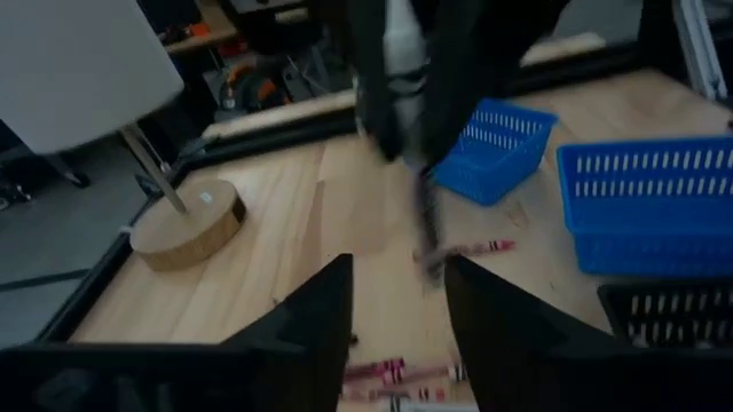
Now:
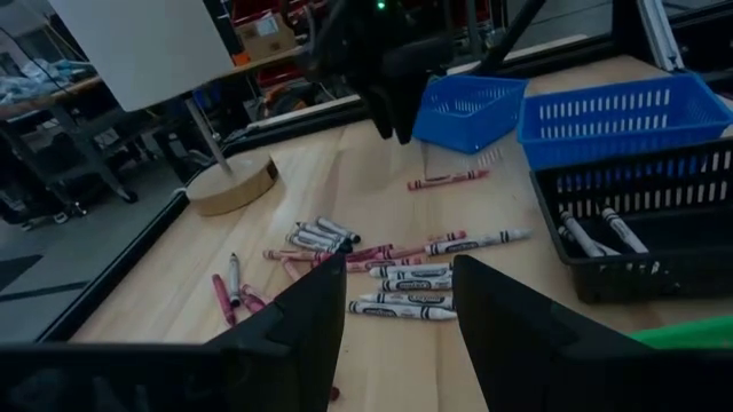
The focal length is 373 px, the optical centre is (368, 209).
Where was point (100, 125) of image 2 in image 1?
hidden
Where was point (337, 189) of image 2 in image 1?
[321, 245]
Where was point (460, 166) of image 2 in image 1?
[477, 226]
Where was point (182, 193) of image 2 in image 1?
[126, 236]
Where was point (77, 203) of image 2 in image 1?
[19, 186]
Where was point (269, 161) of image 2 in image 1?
[234, 199]
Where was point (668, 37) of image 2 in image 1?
[709, 53]
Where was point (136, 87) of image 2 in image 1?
[44, 123]
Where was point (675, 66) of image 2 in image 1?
[716, 93]
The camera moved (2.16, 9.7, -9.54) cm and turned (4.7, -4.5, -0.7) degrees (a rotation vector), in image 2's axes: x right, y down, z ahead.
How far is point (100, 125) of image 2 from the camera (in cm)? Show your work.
In image 1: hidden, so can't triangulate
Estimated depth ≈ 292.1 cm
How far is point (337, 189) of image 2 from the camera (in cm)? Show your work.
In image 1: (321, 245)
Lens distortion: small
Without the rotation = (321, 245) rotated by (-4.7, 4.5, 0.7) degrees = (350, 275)
Disparity in y = 275 - 189 = 86 px
Pixels from centre = 275 - 209 = 66 px
Depth = (focal length * move down - pixels from centre * move ahead) / disparity = (373 * 9.7 - 66 * (-9.54)) / 86 = (3618.1 - (-629.64)) / 86 = 4247.74 / 86 = 49.4 cm
